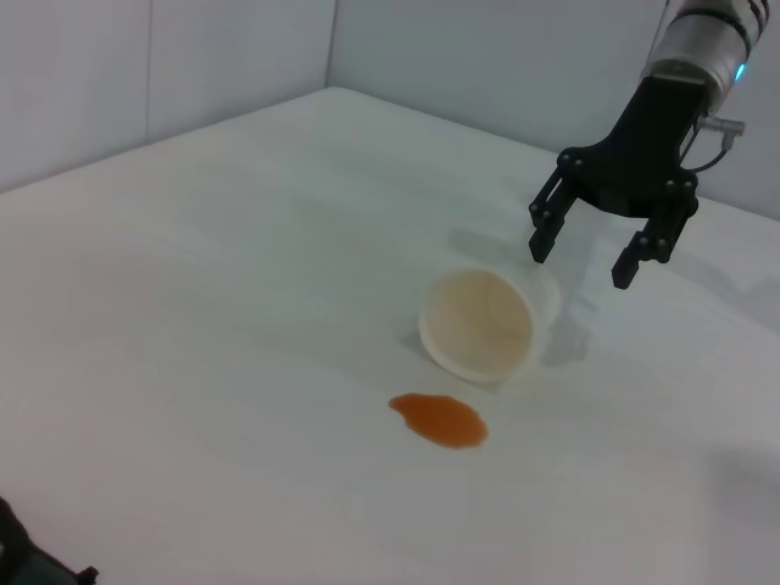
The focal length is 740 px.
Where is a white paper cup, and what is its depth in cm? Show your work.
Location: (485, 319)
Edges: (487, 270), (494, 381)
Size in the image = √((494 − 487)² + (381 − 270)²) = 111 px
Actual size ≈ 6.8 cm
Depth = focal length × actual size ÷ size in the image = 740 × 6.8 ÷ 111 = 45.3 cm
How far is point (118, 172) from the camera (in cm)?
59.8
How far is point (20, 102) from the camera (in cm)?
51.8
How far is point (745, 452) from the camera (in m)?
0.44
